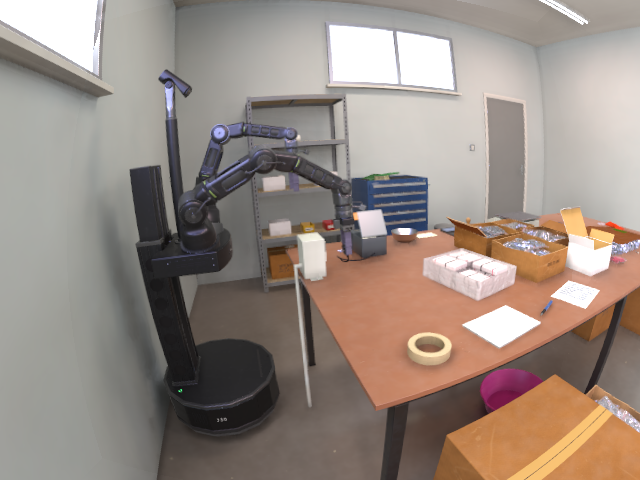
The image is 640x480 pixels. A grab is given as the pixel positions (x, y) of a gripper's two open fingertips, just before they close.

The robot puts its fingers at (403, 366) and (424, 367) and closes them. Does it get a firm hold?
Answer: No

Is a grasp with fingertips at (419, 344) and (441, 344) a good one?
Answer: No

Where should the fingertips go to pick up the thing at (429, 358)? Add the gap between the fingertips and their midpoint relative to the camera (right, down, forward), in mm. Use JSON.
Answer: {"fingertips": [[432, 346], [455, 346]], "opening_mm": 61, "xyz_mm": [318, 275, 757]}

